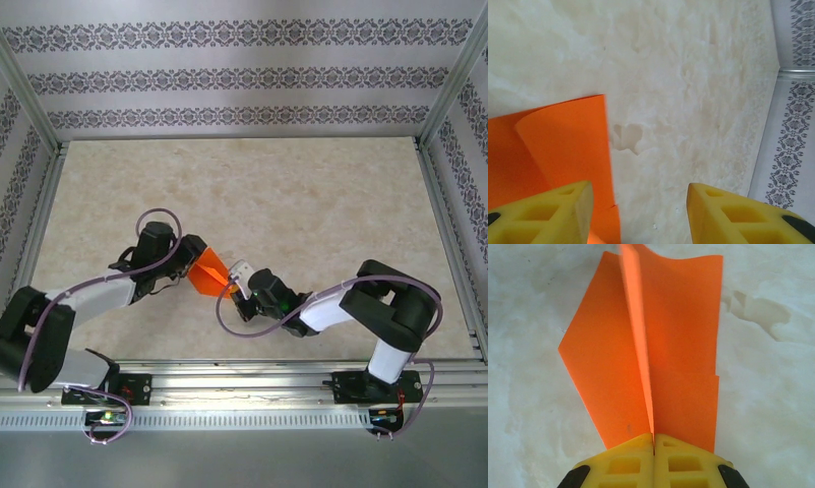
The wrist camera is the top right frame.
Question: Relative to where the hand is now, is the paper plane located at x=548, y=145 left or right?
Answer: Left.

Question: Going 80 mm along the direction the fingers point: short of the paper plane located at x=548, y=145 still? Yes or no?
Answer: No

